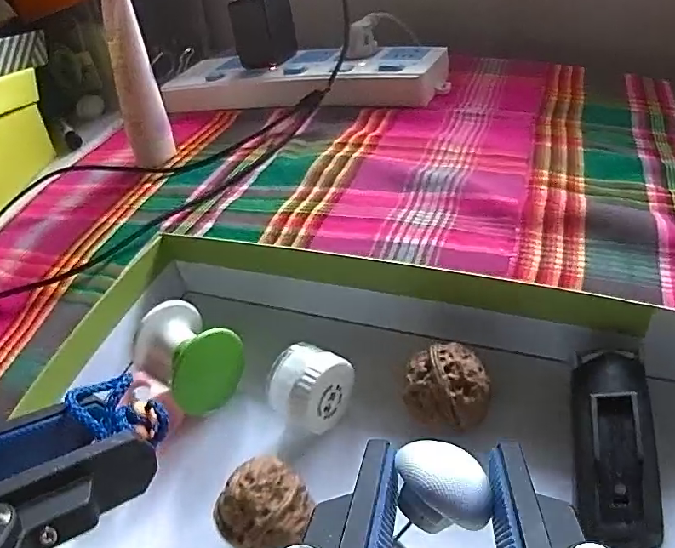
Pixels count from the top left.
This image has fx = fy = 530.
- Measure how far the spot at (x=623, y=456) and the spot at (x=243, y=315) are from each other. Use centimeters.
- distance from the spot at (x=623, y=456) to the spot at (x=243, y=315) is roughly 16.3 centimetres
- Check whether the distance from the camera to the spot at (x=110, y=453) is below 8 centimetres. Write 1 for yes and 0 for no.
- 0
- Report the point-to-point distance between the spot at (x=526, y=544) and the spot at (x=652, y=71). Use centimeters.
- A straight line from the spot at (x=526, y=544) to the spot at (x=652, y=71) would be 51.0 centimetres long.
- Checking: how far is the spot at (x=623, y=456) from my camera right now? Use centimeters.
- In camera coordinates, the spot at (x=623, y=456) has a depth of 12.3 centimetres.
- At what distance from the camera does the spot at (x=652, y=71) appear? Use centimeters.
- The camera sees the spot at (x=652, y=71) at a depth of 42.3 centimetres.
